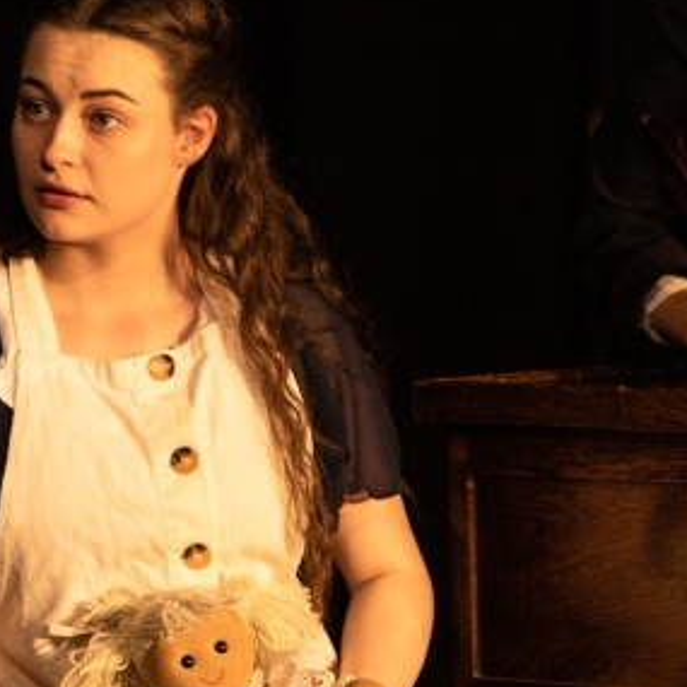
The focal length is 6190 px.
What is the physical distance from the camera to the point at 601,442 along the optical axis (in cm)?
705

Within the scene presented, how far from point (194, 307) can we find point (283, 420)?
175 mm

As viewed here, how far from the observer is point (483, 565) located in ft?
23.9

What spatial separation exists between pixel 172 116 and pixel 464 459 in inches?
28.1

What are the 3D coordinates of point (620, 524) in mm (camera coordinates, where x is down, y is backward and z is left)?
(205, -7031, -315)

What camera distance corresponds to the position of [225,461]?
6.75 meters

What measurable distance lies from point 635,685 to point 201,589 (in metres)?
0.72

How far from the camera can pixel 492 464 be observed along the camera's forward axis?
7.24 meters

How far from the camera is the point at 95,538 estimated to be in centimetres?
659

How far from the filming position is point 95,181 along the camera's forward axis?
662 centimetres

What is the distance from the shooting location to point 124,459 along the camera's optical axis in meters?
6.64

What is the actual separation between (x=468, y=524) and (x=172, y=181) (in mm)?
682

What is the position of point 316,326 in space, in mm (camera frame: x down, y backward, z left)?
(-19, -7031, 30)

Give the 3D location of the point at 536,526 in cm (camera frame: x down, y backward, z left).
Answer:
(21, -717, -22)

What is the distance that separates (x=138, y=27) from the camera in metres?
6.70

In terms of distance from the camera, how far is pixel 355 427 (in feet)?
22.9

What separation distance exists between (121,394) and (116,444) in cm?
6

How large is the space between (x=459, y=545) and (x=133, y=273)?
655mm
